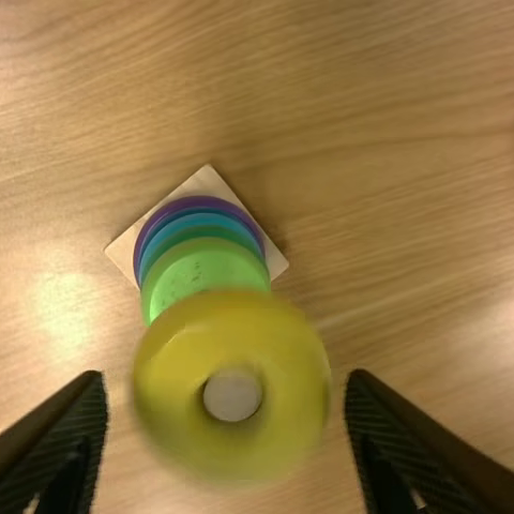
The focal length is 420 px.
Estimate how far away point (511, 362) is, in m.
0.327
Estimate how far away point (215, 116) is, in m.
0.264
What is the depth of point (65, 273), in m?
0.273
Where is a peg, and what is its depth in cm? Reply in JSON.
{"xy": [232, 394], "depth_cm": 10.0}
